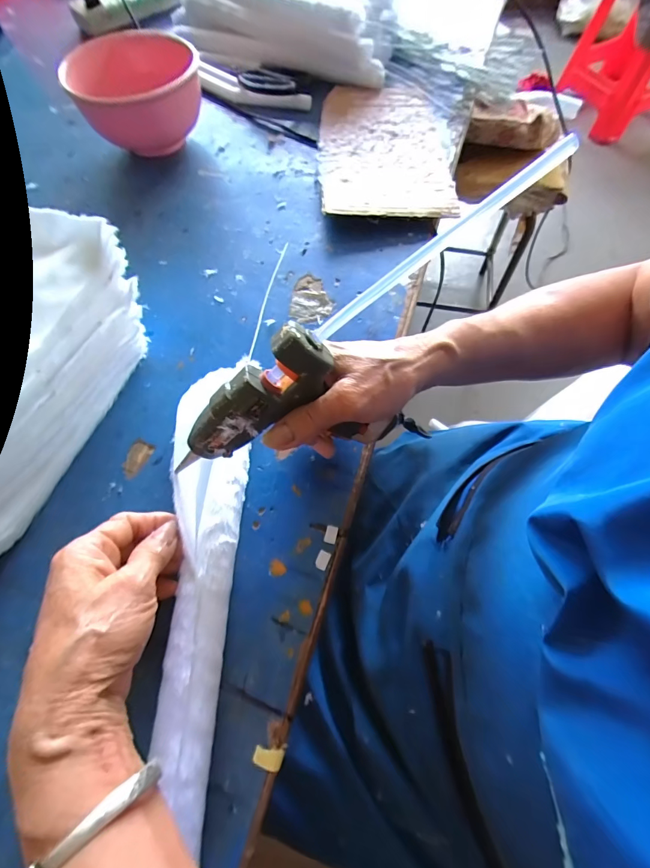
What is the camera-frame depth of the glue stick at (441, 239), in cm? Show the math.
Edge pixels: (316, 337), (578, 138)
True size parallel to the image plane ≈ 16.7 cm
Apparent size = √((578 − 316)² + (337 − 138)²) = 329 px
Focal length ≈ 370 px
Distance = focal length × true size / apparent size = 370 × 16.7 / 329 = 18.8 cm
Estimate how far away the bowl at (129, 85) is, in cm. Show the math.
Edge pixels: (59, 83), (200, 84)
True size parallel to the image plane ≈ 16.8 cm
Apparent size = √((200 − 59)² + (84 − 83)²) = 141 px
Distance = focal length × true size / apparent size = 370 × 16.8 / 141 = 44.1 cm
